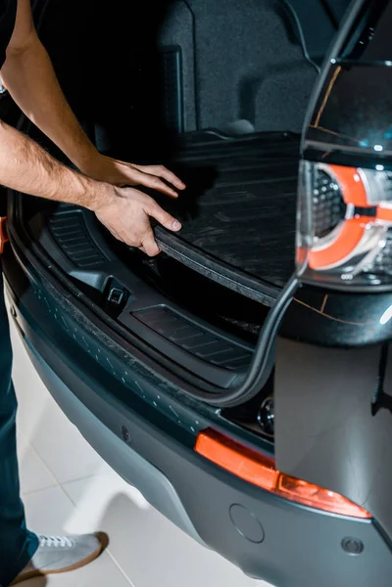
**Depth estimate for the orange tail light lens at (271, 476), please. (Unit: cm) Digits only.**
216.6

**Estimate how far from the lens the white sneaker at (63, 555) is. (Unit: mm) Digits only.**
2845

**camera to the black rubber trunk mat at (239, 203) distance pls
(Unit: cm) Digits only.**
289.6

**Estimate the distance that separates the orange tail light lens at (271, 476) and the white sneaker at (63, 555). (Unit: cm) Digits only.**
83.8

